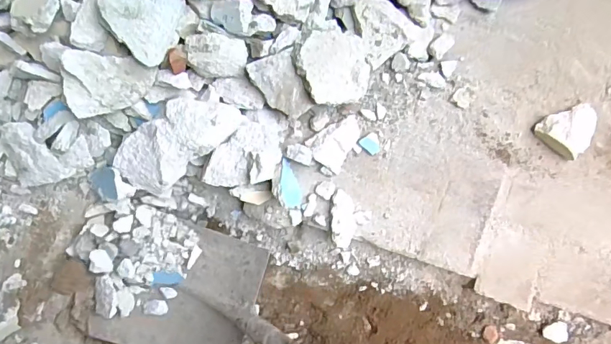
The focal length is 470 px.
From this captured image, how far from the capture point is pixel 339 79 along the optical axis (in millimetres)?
739

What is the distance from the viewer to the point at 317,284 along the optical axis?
90.2cm

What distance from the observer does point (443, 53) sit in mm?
829

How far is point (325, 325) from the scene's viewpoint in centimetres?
89.0

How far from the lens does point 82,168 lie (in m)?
0.772

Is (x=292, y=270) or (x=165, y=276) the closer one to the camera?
(x=165, y=276)

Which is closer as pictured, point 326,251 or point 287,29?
point 287,29

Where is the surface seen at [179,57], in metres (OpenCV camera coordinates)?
(-0.191, -0.172, 0.707)

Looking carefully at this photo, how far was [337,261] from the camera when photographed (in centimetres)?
89.8

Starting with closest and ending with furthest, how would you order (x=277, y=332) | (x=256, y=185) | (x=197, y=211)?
(x=277, y=332) < (x=256, y=185) < (x=197, y=211)

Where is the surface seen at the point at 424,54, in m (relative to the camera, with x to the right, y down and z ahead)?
(0.208, -0.206, 0.819)

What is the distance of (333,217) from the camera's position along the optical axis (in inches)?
31.99

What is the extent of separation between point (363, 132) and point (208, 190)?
301 mm

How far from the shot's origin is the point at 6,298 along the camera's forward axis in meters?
0.790

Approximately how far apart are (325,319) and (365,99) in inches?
16.54

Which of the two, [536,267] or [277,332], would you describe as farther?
[536,267]

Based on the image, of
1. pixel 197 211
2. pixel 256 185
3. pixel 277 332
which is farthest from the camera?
pixel 197 211

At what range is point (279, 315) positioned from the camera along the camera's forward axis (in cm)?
89.6

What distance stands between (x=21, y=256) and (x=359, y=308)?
2.016 feet

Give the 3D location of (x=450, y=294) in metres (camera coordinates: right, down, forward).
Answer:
(0.281, 0.238, 0.908)

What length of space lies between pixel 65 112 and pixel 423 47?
604 mm

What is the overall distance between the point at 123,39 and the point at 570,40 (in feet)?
2.499

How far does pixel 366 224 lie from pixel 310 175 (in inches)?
5.15
